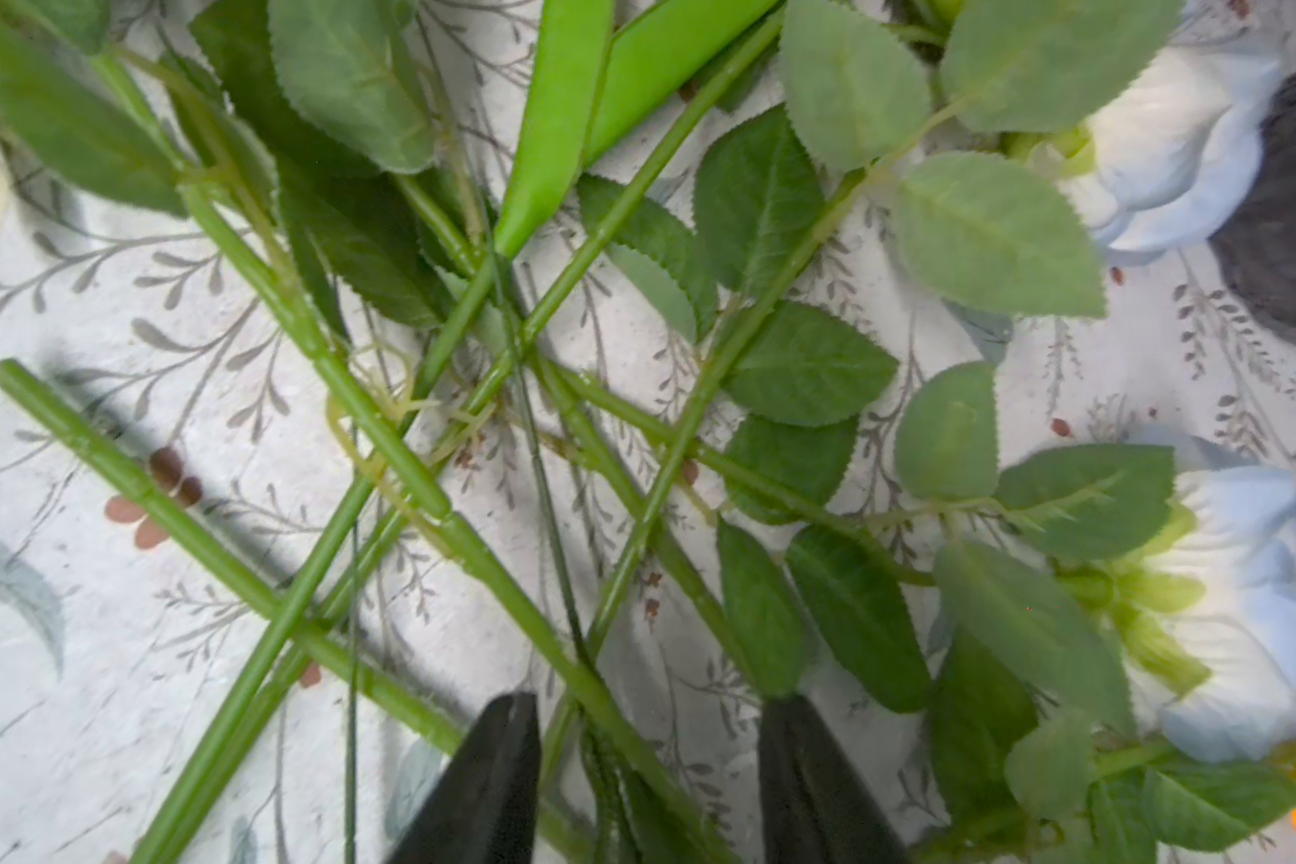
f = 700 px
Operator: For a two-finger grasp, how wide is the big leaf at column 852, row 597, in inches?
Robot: In reality, the big leaf at column 852, row 597 is 0.9 in wide.
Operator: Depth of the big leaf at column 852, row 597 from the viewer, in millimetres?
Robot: The camera sees the big leaf at column 852, row 597 at a depth of 186 mm.
